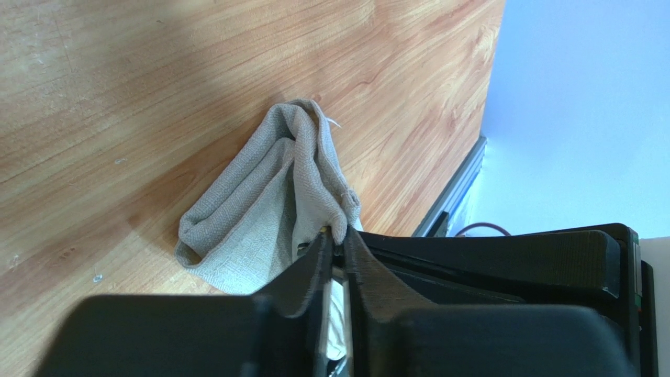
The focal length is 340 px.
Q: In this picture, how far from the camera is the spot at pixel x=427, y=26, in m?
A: approximately 0.282 m
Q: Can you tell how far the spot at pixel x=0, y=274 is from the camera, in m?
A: approximately 0.099 m
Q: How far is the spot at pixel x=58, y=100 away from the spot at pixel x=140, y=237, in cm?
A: approximately 5.7 cm
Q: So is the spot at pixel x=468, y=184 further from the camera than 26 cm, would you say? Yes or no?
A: yes
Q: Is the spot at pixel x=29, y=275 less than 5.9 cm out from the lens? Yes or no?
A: no
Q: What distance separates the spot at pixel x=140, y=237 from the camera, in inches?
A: approximately 5.2 in
